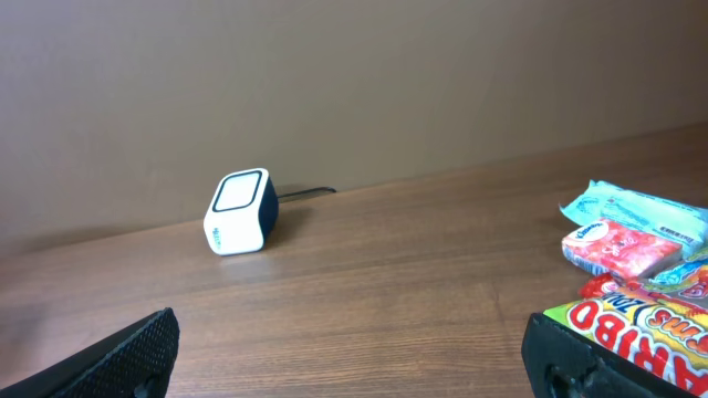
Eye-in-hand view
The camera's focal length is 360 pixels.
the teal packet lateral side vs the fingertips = Right.
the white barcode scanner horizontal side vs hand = Left.
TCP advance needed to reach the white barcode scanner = 38.5 centimetres.
